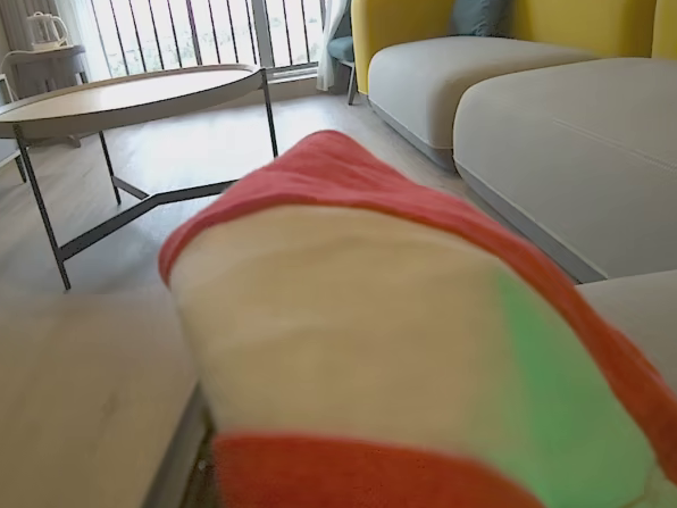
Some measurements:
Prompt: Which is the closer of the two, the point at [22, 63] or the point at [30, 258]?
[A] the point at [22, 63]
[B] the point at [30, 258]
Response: [B]

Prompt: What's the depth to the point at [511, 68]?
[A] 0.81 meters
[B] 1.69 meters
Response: [B]

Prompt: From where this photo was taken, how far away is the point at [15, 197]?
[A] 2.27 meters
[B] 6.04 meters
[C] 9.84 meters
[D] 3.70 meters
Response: [A]

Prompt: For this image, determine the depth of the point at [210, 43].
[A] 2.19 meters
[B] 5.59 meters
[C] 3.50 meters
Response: [C]

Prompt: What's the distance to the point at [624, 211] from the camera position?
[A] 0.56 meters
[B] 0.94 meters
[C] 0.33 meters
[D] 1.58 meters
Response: [B]

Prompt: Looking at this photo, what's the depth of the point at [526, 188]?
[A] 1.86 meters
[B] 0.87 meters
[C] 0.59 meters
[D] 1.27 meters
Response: [D]

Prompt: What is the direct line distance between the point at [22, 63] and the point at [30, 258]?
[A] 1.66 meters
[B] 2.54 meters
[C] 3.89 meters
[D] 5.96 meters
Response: [A]

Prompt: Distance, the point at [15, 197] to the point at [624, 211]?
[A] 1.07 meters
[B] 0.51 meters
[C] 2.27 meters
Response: [C]

